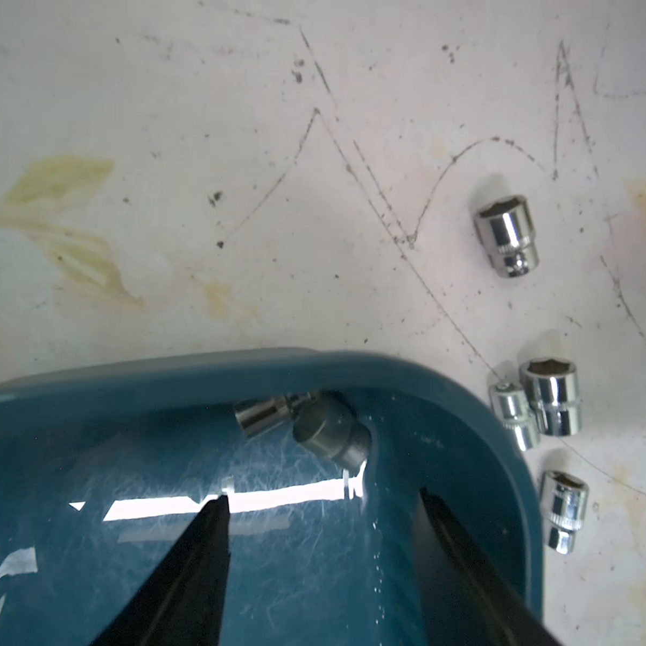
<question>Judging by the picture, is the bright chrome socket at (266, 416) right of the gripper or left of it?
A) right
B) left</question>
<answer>B) left</answer>
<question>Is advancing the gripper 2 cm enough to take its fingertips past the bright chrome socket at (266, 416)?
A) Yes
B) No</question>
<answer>B) No</answer>
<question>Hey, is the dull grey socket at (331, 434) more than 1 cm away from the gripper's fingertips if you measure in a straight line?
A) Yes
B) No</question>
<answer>A) Yes</answer>
